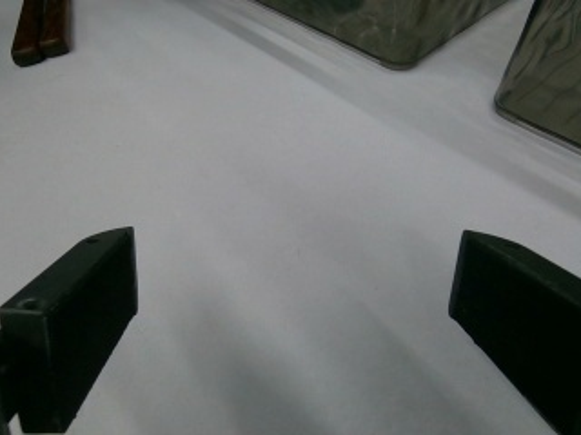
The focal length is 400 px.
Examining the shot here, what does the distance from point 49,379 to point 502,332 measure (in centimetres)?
8.2

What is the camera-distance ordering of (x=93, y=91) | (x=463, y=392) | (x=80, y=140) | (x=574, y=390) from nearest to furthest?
(x=574, y=390) < (x=463, y=392) < (x=80, y=140) < (x=93, y=91)

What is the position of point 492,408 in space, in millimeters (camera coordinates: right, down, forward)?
(55, 52, 113)

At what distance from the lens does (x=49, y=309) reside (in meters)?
0.059

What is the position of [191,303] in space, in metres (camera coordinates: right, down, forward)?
(-0.034, 0.030, 0.134)

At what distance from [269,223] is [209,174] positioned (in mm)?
38

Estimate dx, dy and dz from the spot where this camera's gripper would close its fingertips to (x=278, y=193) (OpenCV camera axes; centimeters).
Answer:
(-0.3, -1.8, 4.8)

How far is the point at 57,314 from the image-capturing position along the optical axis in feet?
0.197

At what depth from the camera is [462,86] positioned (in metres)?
0.193

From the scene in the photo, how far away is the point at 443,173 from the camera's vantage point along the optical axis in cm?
16.2

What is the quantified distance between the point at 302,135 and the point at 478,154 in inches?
2.86

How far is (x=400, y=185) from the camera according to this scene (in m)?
0.160

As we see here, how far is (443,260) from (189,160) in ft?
0.364

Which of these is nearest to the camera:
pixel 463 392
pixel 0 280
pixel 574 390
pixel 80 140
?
pixel 574 390

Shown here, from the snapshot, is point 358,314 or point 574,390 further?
point 358,314

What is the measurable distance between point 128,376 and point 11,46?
0.732 ft

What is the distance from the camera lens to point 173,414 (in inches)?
4.47

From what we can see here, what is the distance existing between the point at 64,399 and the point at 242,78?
7.02 inches

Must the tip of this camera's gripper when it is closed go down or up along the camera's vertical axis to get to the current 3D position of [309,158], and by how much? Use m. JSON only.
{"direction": "up", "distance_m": 0.034}

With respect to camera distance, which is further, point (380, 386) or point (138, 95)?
point (138, 95)

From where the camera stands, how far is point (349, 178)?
16.3 cm

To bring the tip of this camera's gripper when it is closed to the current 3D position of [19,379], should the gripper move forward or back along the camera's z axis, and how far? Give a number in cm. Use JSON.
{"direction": "back", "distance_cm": 5.3}

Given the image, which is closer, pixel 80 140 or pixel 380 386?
pixel 380 386

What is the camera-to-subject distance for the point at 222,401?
0.379 ft

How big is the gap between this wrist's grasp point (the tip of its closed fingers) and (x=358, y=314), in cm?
3.7

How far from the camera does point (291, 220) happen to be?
0.500ft

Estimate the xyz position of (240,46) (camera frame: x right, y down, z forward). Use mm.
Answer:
(-29, -99, 225)
